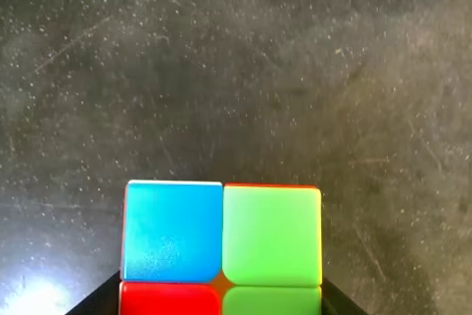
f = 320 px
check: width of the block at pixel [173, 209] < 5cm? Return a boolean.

true

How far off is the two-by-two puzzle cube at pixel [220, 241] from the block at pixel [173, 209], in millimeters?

14mm

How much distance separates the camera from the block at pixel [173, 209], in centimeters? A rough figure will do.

8cm

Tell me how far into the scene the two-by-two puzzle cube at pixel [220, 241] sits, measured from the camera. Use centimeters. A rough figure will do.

8cm

